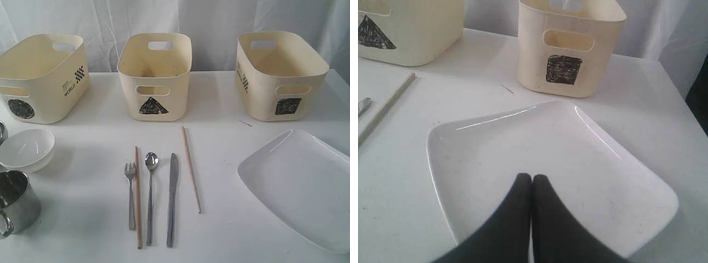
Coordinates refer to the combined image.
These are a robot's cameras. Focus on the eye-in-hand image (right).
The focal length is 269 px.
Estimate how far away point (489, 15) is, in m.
0.727
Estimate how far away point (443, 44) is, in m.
0.555
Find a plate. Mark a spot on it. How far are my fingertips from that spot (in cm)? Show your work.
Where the fingertips would meet: at (536, 194), depth ≈ 12.0 cm
Plate: at (549, 142), depth ≈ 38.1 cm
Forward = object depth - fingertip depth = 38.1 - 12.0 = 26.1 cm
Right of the fingertips ≈ 2.2 cm
Down from the fingertips ≈ -0.1 cm
Total distance = √(forward² + right² + down²) = √(26.1² + 2.2² + (-0.1)²) = 26.2 cm
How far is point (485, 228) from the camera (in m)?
0.074
